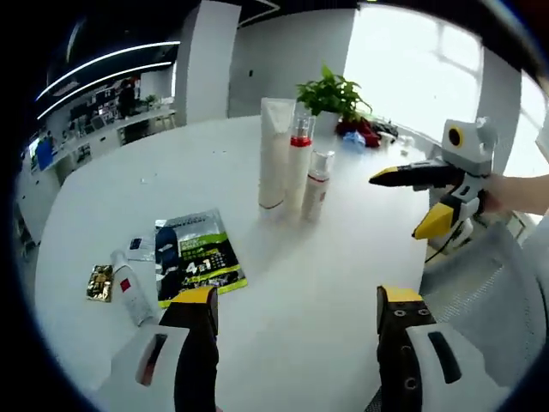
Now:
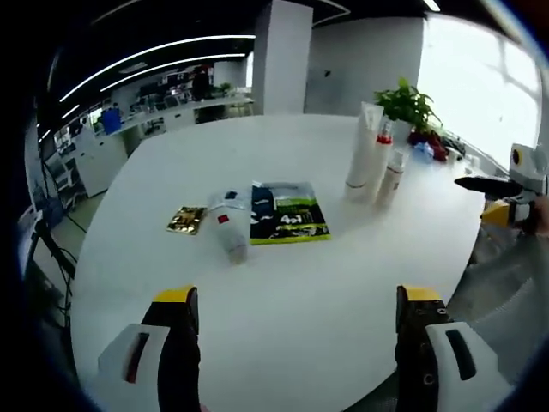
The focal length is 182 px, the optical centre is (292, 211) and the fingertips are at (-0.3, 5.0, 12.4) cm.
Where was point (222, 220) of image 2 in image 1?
[124, 286]
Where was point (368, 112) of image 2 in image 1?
[273, 110]
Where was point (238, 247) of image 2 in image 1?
[146, 319]
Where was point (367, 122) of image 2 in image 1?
[274, 123]
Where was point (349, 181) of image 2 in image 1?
[262, 202]
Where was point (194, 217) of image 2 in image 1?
[105, 279]
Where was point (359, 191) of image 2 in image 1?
[278, 210]
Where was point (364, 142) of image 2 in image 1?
[273, 150]
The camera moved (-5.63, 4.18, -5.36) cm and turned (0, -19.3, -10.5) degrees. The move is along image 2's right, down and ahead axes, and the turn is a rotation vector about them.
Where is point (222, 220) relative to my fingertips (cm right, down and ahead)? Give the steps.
Same point in image 1: (124, 286)
Lens distortion: too large to triangulate
Estimated depth ≈ 23.8 cm
Right of the camera ≈ -9.7 cm
Down from the camera ≈ 1.2 cm
From the fingertips = (right, down, depth) − fingertips = (-9.7, 1.2, 23.8) − (-0.3, 5.0, 12.4) = (-9.4, -3.8, 11.4) cm
Between the fingers? no
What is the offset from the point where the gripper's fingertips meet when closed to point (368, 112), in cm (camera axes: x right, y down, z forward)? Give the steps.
Same point in image 1: (273, 110)
Lens distortion: too large to triangulate
Estimated depth ≈ 23.6 cm
Right of the camera ≈ 11.8 cm
Down from the camera ≈ -15.5 cm
From the fingertips = (right, down, depth) − fingertips = (11.8, -15.5, 23.6) − (-0.3, 5.0, 12.4) = (12.1, -20.5, 11.2) cm
Between the fingers? no
